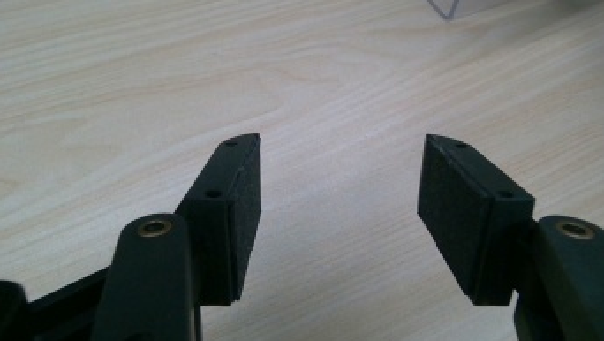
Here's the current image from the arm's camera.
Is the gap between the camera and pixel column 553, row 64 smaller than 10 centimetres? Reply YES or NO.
NO.
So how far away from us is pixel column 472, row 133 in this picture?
17.5 centimetres.
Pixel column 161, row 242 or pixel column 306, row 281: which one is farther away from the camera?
Pixel column 306, row 281.
